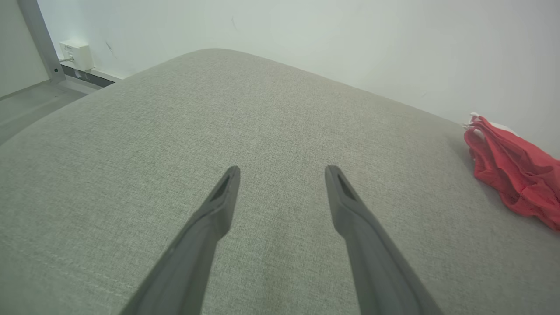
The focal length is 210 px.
depth of the spot at pixel (164, 218): 17.0 cm.
the spot at pixel (509, 68) distance from viewpoint: 51.4 cm.
further back: the spot at pixel (367, 179) or the white socket box at pixel (75, 55): The white socket box at pixel (75, 55).
foreground pick, the spot at pixel (281, 271) vs the spot at pixel (307, 86): The spot at pixel (281, 271).
